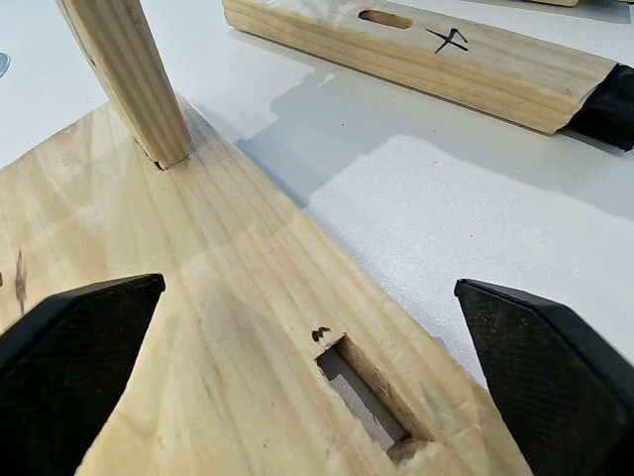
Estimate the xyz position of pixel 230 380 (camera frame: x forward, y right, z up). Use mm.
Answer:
(99, -29, -40)

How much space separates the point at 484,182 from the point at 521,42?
7.1 centimetres

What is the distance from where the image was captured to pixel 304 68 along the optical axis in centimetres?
18.9

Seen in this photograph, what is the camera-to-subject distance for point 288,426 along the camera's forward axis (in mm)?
91

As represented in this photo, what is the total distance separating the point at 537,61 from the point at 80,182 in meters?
0.22

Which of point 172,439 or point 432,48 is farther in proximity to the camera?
point 432,48

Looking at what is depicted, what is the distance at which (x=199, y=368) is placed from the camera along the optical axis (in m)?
0.10

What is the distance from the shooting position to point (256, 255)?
4.76 inches

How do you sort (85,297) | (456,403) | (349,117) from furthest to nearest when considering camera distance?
(349,117) > (456,403) > (85,297)

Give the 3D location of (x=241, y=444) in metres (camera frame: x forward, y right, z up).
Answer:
(0.090, -0.023, -0.055)

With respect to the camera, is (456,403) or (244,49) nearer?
(456,403)

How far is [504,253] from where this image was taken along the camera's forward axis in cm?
12.6

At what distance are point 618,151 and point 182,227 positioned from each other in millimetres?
200

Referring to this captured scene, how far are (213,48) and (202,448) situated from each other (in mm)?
239

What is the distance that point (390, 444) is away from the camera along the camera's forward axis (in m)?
0.09

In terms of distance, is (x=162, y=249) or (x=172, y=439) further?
(x=162, y=249)

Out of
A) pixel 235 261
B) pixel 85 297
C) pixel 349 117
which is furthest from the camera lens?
pixel 349 117

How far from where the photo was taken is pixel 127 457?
0.09 m

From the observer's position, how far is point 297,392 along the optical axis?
95 millimetres

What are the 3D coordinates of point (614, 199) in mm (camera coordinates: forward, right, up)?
(128, 127, 26)

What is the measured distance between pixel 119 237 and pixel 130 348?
0.06 meters

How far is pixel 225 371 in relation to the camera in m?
0.10

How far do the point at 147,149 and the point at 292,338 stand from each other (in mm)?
118
